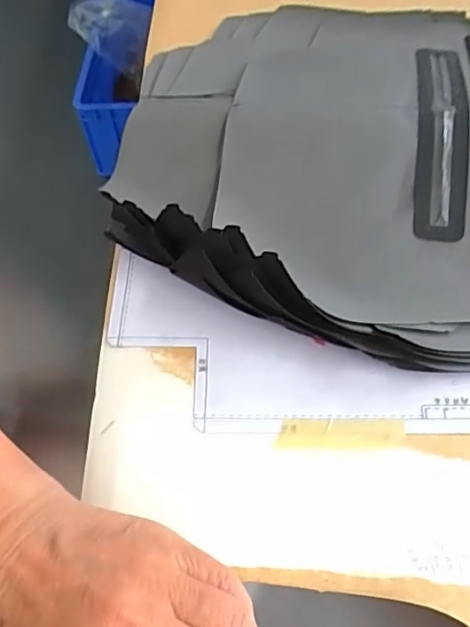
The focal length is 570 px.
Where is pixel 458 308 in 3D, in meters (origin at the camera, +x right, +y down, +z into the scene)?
(0.126, -0.001, 0.329)

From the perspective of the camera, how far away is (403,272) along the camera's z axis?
1.114 feet

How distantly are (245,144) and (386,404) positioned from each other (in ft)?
0.62

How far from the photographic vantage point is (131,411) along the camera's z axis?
0.32 meters

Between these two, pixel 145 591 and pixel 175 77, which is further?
pixel 175 77

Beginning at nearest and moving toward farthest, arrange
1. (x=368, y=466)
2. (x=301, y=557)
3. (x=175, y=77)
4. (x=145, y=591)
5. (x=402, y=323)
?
(x=145, y=591), (x=301, y=557), (x=368, y=466), (x=402, y=323), (x=175, y=77)

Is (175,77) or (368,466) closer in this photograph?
(368,466)

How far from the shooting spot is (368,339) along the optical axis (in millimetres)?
319

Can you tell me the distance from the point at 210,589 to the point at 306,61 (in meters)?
0.37

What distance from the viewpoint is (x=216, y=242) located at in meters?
0.33

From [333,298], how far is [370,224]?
5.5 cm

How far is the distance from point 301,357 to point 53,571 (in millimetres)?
182

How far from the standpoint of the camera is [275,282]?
0.33m

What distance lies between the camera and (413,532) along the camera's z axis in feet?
0.89

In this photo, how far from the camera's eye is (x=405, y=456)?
296mm

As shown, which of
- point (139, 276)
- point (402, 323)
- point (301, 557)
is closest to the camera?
point (301, 557)

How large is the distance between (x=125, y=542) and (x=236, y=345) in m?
0.15

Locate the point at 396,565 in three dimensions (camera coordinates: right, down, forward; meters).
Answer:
(0.079, 0.122, 0.261)

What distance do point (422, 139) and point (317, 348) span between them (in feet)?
0.49

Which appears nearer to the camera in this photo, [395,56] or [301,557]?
[301,557]

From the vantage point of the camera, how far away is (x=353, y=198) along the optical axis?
0.36m

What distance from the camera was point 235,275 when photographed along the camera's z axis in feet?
1.02

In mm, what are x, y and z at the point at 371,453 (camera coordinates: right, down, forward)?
(73, 76, 297)
